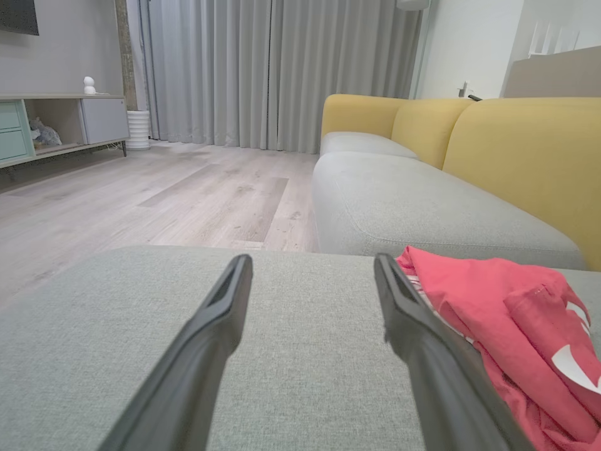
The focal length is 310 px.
[request] How far off is point (x=535, y=240) from whoever took this picture?
[reply] 65.7 centimetres
[request] How far off is point (x=147, y=66) from point (x=591, y=225)?
[reply] 396.7 centimetres
[request] How far away from the viewer does point (x=329, y=400) sit?
[reply] 21.5 centimetres
[request] What distance separates point (x=300, y=202) from the camera?
[reply] 186.3 centimetres
[request] Is point (x=591, y=225) nearer to the camera than point (x=407, y=74), or the other way round?
[reply] Point (x=591, y=225)
